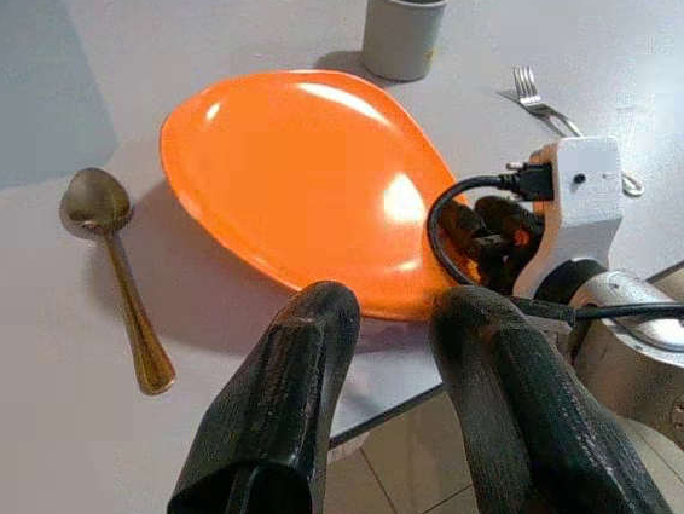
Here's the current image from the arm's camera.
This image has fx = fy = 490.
the spot at pixel (x=293, y=339) depth (from camera): 0.07 m
the spot at pixel (x=164, y=313) depth (from camera): 0.30 m
the spot at pixel (x=1, y=474) depth (from camera): 0.23 m
the spot at pixel (x=108, y=427) depth (from camera): 0.25 m
the spot at pixel (x=505, y=185) depth (from camera): 0.27 m
the spot at pixel (x=214, y=64) depth (from camera): 0.51 m
range to the spot at pixel (x=106, y=71): 0.48 m
